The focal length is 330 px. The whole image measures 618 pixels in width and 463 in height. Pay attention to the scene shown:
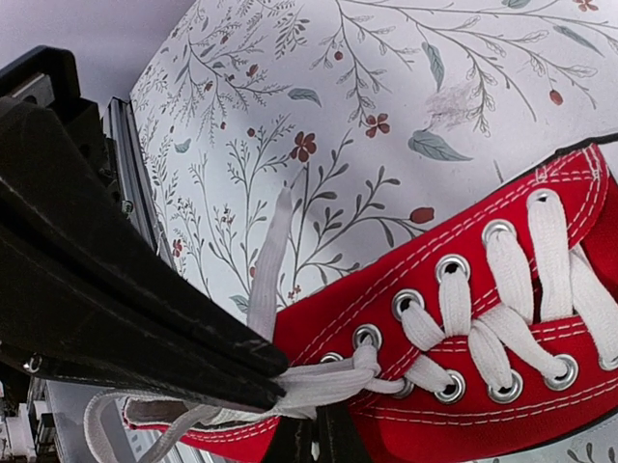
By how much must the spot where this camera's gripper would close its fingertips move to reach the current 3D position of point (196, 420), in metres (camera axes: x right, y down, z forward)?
(-0.041, 0.014, 0.003)

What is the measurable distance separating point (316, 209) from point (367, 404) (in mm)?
104

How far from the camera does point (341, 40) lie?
187mm

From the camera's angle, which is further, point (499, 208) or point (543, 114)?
point (543, 114)

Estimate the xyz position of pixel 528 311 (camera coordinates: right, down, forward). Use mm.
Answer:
(57, 21, 72)

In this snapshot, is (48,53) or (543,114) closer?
(48,53)

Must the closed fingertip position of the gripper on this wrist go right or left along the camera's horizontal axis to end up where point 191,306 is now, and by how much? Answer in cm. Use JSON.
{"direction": "left", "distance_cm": 2.3}

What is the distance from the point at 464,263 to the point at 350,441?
5.3cm

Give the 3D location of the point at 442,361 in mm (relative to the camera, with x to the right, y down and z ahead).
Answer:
(37, 37, 83)

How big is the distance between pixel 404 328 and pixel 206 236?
0.553 ft

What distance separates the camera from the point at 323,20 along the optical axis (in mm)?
201

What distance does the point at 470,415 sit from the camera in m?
0.074

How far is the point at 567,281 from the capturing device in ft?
0.217

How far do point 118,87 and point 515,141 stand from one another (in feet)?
1.845

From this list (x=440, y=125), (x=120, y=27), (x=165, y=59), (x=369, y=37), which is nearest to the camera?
(x=440, y=125)

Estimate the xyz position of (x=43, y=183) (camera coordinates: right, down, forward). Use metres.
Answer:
(-0.048, -0.008, 0.045)

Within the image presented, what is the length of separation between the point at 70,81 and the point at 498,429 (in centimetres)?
15.9

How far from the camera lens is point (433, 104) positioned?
14.4 centimetres

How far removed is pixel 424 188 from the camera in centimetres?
14.0

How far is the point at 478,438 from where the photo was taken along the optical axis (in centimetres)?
7.3

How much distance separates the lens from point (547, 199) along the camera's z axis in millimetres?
72

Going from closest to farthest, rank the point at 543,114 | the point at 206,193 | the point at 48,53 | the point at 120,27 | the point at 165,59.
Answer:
the point at 48,53
the point at 543,114
the point at 206,193
the point at 165,59
the point at 120,27

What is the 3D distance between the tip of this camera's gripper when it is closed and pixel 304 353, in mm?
15

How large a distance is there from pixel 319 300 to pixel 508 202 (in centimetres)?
6.5

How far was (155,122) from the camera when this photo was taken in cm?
31.7

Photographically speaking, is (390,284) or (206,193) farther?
(206,193)

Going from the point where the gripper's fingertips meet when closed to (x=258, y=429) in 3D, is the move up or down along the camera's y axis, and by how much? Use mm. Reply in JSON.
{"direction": "down", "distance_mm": 19}
